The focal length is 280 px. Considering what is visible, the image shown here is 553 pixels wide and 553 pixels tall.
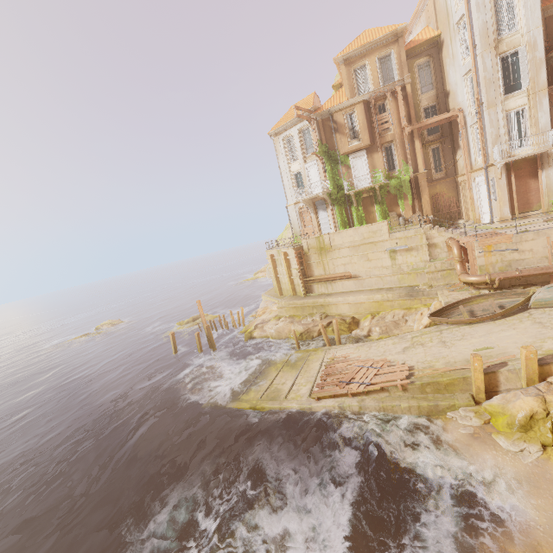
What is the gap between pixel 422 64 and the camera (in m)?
25.8

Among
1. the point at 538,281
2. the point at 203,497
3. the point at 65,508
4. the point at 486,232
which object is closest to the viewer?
the point at 203,497

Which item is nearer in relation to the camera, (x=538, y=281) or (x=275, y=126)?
(x=538, y=281)

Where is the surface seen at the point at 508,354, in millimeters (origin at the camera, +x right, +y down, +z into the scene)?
(10587, 3568, 12617)

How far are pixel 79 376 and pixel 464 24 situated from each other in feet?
164

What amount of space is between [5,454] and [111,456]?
10.0 m

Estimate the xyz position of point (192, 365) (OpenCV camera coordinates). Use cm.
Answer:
(-833, 884, 2733)

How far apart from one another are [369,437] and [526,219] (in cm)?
1977

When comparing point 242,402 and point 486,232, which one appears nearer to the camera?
point 242,402

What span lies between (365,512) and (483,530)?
3.48 metres

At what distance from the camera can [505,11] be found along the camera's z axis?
1891 centimetres

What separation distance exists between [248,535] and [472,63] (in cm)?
3118

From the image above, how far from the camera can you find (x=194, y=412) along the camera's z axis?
19125mm

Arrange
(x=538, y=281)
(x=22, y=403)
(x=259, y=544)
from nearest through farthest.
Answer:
(x=259, y=544), (x=538, y=281), (x=22, y=403)

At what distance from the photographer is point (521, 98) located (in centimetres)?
1947

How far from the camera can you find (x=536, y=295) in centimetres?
1486

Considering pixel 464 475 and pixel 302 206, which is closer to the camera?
pixel 464 475

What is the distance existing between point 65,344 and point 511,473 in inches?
2366

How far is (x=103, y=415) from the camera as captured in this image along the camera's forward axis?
21.9m

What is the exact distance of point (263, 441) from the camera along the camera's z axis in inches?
577

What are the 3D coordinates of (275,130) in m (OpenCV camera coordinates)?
(-0.15, -16.46, 31.08)

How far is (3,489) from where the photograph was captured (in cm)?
1603

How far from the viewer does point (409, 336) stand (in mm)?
18078
